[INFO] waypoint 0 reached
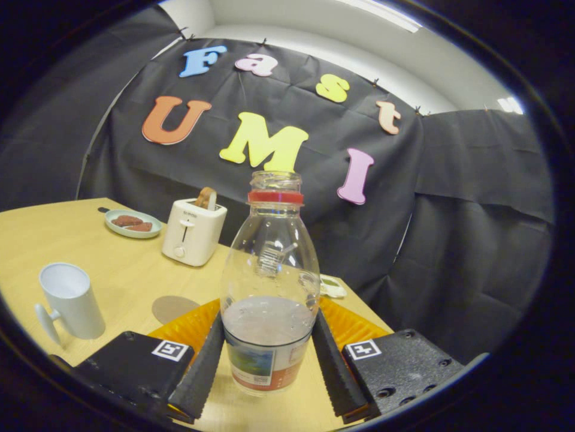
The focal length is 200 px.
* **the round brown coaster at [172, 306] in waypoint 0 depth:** 265 mm
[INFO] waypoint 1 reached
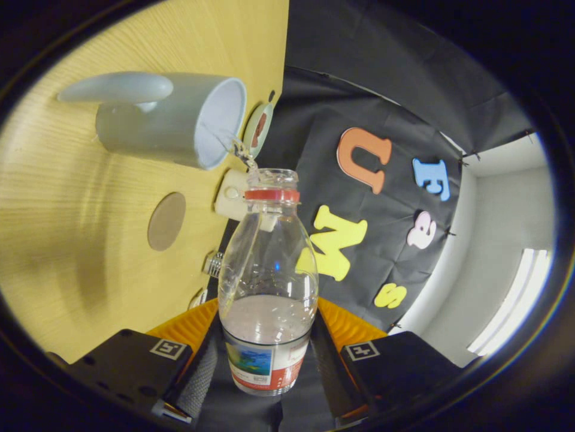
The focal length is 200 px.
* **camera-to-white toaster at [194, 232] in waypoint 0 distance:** 425 mm
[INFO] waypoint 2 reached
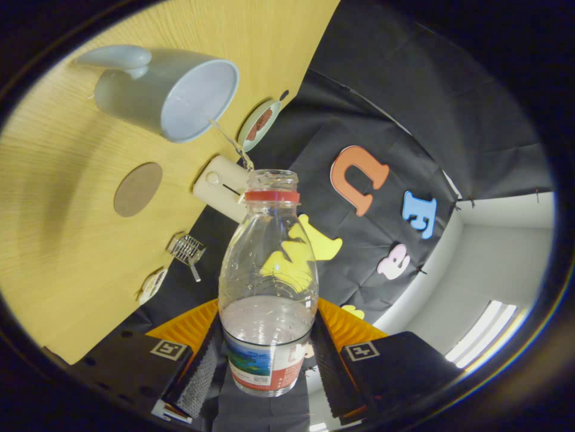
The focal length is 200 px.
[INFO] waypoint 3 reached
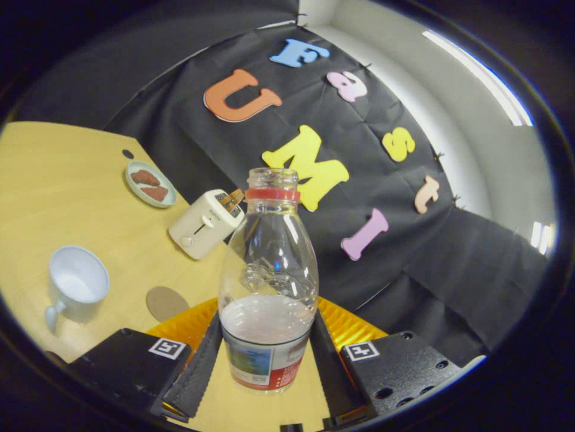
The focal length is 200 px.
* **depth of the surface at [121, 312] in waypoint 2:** 366 mm
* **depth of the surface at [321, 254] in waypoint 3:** 925 mm
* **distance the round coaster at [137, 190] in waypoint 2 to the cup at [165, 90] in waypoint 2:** 228 mm
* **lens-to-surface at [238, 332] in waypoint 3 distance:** 87 mm
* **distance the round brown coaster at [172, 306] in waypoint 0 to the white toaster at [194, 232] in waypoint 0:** 214 mm
